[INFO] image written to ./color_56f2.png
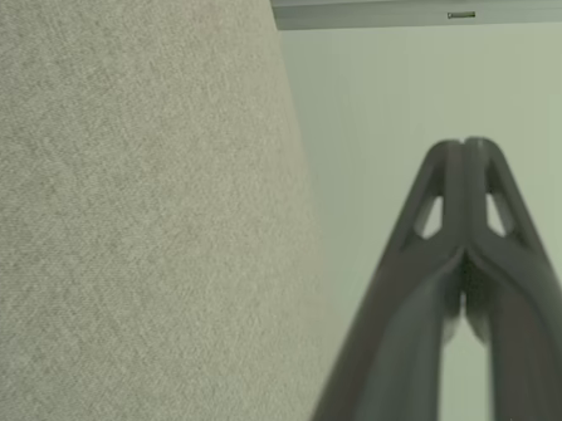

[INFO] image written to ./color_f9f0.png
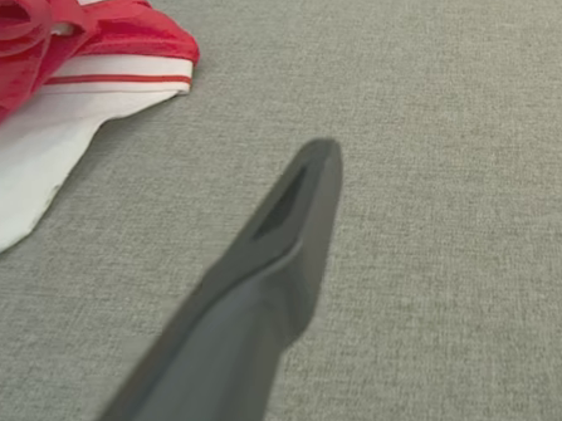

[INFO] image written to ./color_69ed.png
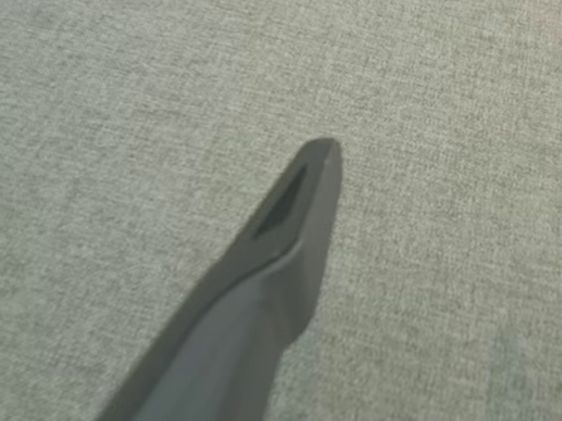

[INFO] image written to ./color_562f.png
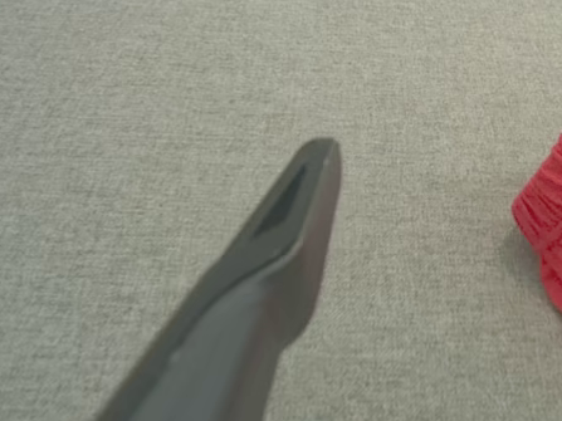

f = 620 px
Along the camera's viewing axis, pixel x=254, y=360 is 7.7 cm out.
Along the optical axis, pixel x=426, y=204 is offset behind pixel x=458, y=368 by 3.5 cm.
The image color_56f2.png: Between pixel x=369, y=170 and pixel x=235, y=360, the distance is 58.2 cm.
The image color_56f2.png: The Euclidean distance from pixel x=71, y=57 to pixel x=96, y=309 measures 9.2 cm.
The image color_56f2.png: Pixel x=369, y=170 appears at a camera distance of 90.4 cm.
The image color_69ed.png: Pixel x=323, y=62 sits 18.0 cm from the camera.
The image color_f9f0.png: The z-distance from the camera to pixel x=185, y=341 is 7.5 cm.
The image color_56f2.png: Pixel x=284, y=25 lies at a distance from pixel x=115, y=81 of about 57.3 cm.
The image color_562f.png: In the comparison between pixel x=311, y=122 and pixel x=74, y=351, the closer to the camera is pixel x=74, y=351.
